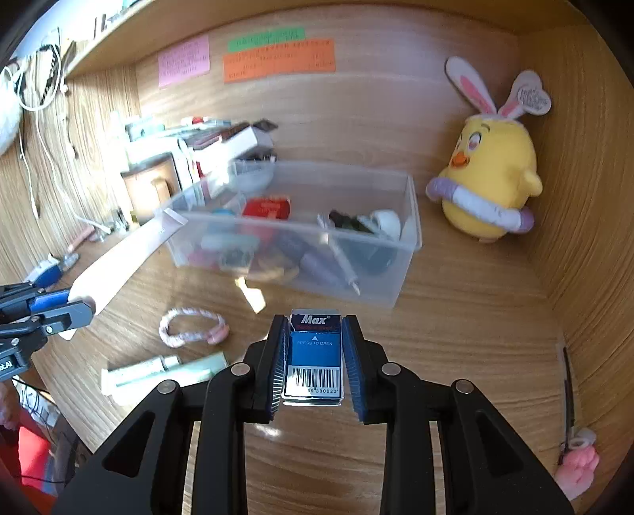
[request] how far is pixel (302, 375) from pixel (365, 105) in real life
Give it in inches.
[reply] 15.5in
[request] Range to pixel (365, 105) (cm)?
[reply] 33.2cm
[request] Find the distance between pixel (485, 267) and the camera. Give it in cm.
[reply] 24.6cm
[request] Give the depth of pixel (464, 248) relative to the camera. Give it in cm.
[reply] 27.6cm
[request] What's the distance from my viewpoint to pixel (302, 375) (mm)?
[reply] 100mm
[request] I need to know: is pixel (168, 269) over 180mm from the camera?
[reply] Yes
